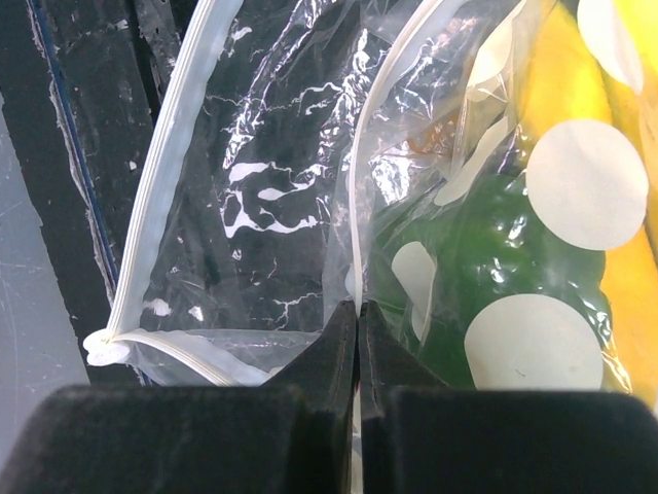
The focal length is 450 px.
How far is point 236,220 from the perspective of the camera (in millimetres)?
252

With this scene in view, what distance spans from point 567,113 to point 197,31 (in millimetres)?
189

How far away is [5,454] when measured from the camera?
0.421 meters

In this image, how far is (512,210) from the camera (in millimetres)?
99

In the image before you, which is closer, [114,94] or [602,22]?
[602,22]

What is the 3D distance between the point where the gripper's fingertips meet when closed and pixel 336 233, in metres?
0.083

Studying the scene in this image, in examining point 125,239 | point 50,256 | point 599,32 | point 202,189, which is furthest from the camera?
point 50,256

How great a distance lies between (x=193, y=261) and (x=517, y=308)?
218 millimetres

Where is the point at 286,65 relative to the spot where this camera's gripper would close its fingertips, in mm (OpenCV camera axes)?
(-24, -107, 69)

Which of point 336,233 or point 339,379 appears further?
point 336,233

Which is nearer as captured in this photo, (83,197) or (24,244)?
(83,197)

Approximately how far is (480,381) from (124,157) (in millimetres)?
254

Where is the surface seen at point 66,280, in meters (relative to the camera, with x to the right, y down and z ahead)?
(-0.183, 0.024, 0.325)

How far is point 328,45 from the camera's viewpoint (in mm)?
207

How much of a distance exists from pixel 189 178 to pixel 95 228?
86 millimetres

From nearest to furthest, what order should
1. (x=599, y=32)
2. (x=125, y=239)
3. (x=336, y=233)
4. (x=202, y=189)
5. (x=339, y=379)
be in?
(x=339, y=379), (x=599, y=32), (x=336, y=233), (x=202, y=189), (x=125, y=239)

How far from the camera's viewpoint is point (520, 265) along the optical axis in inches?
3.84

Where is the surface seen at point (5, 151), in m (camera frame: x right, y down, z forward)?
(-0.219, -0.065, 0.319)

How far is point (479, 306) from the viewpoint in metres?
0.100

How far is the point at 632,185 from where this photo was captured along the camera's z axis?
0.098 m

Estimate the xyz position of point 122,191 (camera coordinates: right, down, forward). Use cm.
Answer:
(-12.7, -3.4, 28.6)

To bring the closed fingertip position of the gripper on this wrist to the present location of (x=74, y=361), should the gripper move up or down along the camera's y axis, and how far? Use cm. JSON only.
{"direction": "down", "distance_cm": 6.6}

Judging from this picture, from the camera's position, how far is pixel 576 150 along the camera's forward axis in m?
0.098

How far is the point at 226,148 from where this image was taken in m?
0.244

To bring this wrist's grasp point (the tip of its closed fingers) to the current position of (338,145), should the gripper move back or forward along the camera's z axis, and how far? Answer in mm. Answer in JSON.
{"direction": "forward", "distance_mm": 66}

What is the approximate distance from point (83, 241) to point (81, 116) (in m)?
0.080

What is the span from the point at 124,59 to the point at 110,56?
0.034 ft
